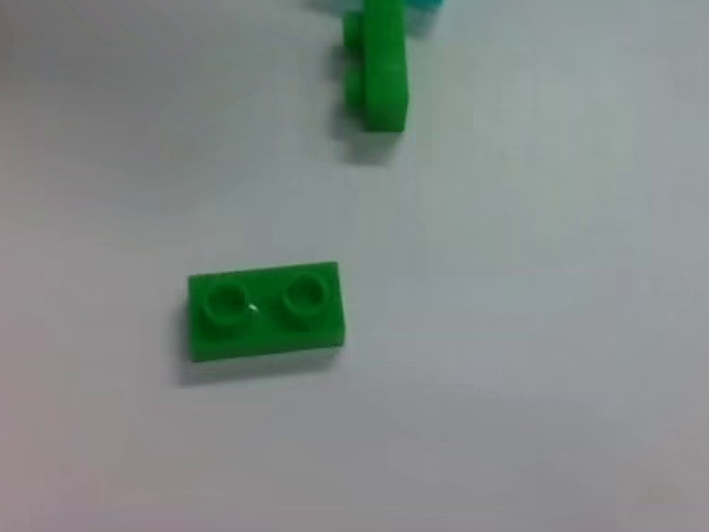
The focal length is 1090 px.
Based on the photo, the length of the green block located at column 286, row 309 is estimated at 0.03 meters.
